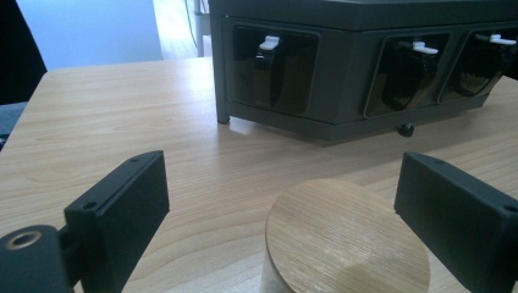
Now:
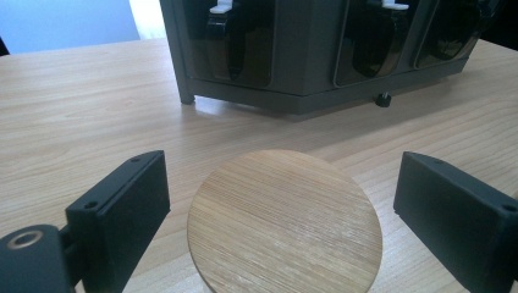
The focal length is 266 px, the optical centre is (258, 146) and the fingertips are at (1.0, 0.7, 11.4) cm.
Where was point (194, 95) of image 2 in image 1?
[230, 116]
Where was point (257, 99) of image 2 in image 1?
[291, 124]
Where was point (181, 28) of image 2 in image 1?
[227, 57]
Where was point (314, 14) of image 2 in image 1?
[352, 54]
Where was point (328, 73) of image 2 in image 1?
[359, 105]
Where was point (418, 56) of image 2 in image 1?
[442, 92]
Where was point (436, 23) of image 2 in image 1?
[461, 63]
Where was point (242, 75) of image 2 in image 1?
[280, 102]
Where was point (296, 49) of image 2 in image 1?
[333, 83]
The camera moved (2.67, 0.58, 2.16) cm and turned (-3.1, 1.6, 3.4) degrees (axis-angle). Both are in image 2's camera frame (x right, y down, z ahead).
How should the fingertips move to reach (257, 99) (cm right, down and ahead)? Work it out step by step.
Same point in image 1: (291, 124)
Lens distortion: small
Corrected for the turn = (291, 124) rotated by (3.1, -1.6, -3.4) degrees = (282, 108)
Parallax in x = 282 - 257 = 25 px
Pixels from centre = 282 - 258 = 24 px
Depth = (focal length * move right - pixels from centre * move ahead) / parallax = (266 * 2.67 - 24 * 2.16) / 25 = (710.22 - 51.84) / 25 = 658.38 / 25 = 26.3 cm
Right of the camera = (x - centre x) * depth / focal length = (257 - 258) * 26.3 / 266 = -0.1 cm
Down from the camera = (y - centre y) * depth / focal length = (99 - 146) * 26.3 / 266 = -4.6 cm
Offset = (right, down, depth) - fingertips = (-0.1, -4.6, 26.3) - (1.0, 0.7, 11.4) = (-1.1, -5.3, 14.9) cm
If I closed now, would that point be between the fingertips? no
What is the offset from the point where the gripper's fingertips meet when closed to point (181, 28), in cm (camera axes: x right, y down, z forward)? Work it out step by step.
Same point in image 1: (227, 57)
Lens distortion: small
Corrected for the turn = (227, 57) rotated by (3.1, -1.6, -3.4) degrees = (213, 43)
Parallax in x = 213 - 181 = 32 px
Pixels from centre = 213 - 258 = -45 px
Depth = (focal length * move right - pixels from centre * move ahead) / parallax = (266 * 2.67 - (-45) * 2.16) / 32 = (710.22 - (-97.2)) / 32 = 807.42 / 32 = 25.2 cm
Right of the camera: about -7.4 cm
Down from the camera: about -11.3 cm
Offset = (right, down, depth) - fingertips = (-7.4, -11.3, 25.2) - (1.0, 0.7, 11.4) = (-8.4, -12.0, 13.8) cm
If I closed now, would that point be between the fingertips? no
